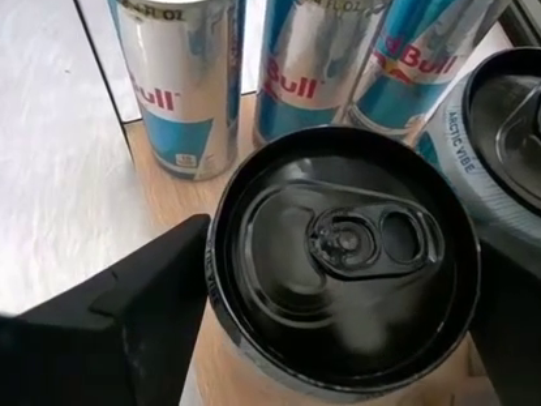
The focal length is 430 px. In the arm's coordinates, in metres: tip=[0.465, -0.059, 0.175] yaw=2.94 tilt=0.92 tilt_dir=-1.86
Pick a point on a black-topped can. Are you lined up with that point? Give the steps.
Black-topped can: pixel (344, 247)
Going straight down, the gripper lands at: (328, 243)
Gap right in the image ≈ 0.000 m
Gap up in the image ≈ -0.008 m
Image right, in the arm's axes = (cos(yaw), sin(yaw)) = (cos(2.94), sin(2.94)) = (-0.980, 0.200)
Image up, in the arm's axes = (-sin(yaw), cos(yaw)) = (-0.200, -0.980)
Move = gap right × image right + gap up × image up = 0.000 × (-0.980, 0.200) + (-0.008) × (-0.200, -0.980) = (0.002, 0.008) m
Target = tip + move = (0.465, -0.059) + (0.002, 0.008) = (0.467, -0.051) m
Distance to move = √(0.002² + 0.008²) = 0.008 m
Lined up (within 0.02 m)? 0.008 < 0.02, so yes
